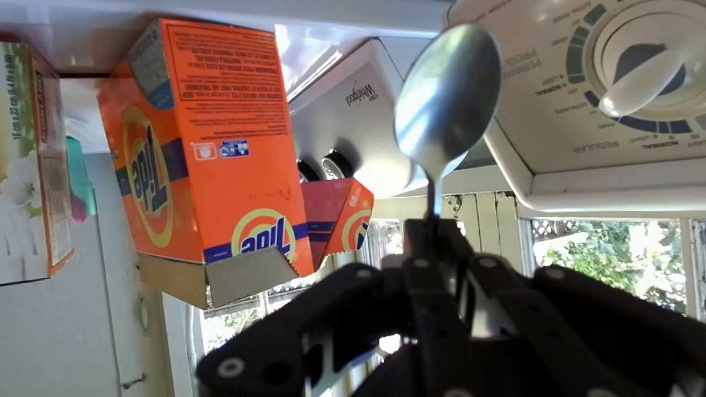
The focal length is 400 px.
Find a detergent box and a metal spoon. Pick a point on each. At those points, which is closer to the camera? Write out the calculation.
Detergent box: at (194, 112), depth ≈ 30.1 cm
Metal spoon: at (447, 101), depth ≈ 14.2 cm
Comparison: 14.2 < 30.1
Closer: metal spoon
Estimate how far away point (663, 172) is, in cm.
23.8
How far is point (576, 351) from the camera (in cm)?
8.0
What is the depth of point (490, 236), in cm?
74.7
